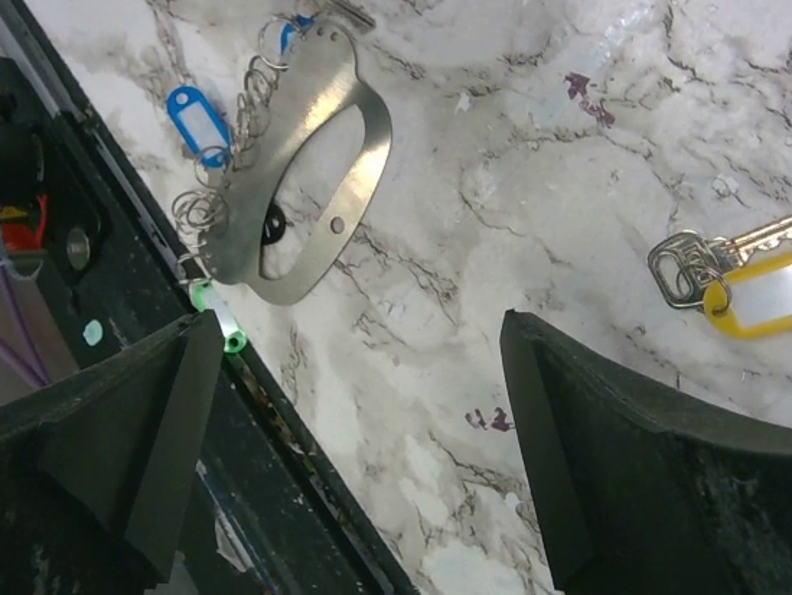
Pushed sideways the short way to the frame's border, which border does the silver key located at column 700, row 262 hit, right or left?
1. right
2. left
1
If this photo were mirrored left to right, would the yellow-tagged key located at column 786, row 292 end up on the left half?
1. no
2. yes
2
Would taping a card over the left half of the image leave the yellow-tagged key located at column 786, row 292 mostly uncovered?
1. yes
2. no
1
